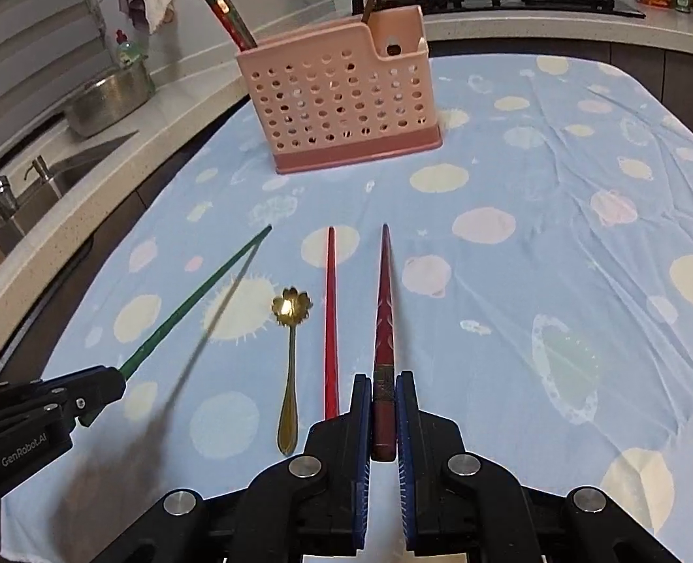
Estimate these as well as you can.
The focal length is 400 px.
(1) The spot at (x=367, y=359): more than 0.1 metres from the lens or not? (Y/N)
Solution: Y
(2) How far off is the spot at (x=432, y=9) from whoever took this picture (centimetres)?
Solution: Close to 75.7 centimetres.
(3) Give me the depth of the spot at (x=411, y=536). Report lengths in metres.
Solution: 0.059 metres, roughly.
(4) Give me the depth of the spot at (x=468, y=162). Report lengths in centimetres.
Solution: The depth is 35.7 centimetres.
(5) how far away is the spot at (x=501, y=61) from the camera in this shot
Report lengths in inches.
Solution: Close to 20.4 inches.
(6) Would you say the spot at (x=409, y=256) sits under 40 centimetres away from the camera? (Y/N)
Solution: Y
